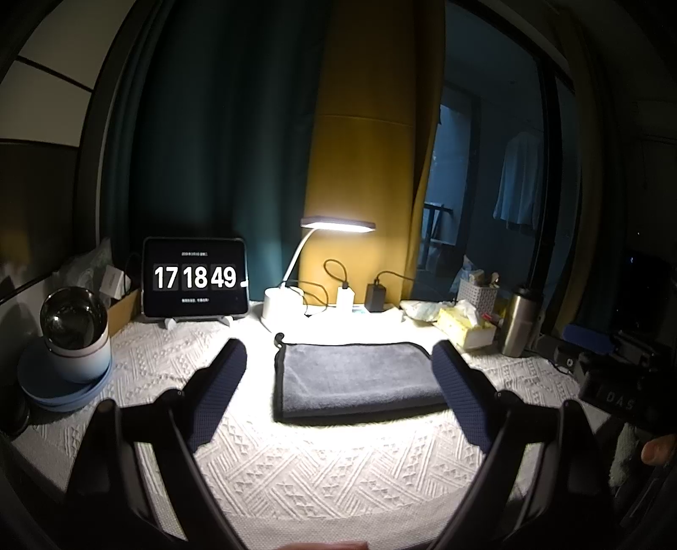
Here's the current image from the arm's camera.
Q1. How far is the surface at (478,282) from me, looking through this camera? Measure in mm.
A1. Looks like 681 mm.

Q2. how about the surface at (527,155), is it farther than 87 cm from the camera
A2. yep

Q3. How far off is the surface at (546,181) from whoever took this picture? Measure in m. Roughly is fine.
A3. 0.91 m from the camera.

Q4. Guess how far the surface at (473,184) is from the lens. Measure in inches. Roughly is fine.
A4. About 85 in from the camera.

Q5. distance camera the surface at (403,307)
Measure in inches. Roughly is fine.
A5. The surface at (403,307) sits about 28 in away.

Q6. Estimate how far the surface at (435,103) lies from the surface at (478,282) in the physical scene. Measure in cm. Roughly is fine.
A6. The distance is about 51 cm.

